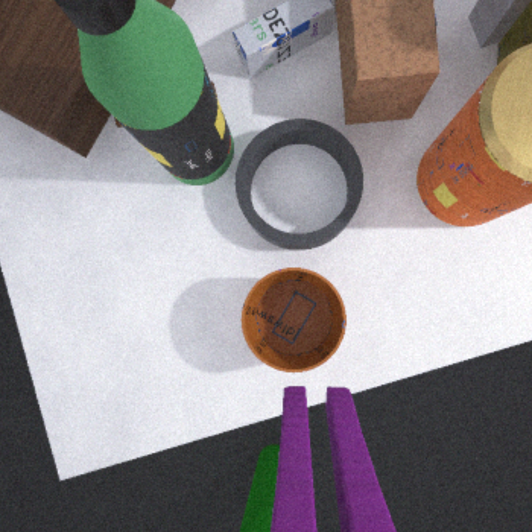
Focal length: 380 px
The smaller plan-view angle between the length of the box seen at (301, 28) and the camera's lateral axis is 28°.
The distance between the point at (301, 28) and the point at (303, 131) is 8 cm.
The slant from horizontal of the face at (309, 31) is 89°.
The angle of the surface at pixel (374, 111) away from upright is 0°.
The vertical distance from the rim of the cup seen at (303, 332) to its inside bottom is 5 cm.
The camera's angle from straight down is 7°.
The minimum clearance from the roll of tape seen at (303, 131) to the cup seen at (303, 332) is 2 cm.
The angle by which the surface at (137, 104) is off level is 63°.
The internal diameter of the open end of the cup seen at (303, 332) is 6 cm.
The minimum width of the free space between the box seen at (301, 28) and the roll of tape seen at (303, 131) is 5 cm.
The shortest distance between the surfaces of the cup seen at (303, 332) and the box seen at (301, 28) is 16 cm.
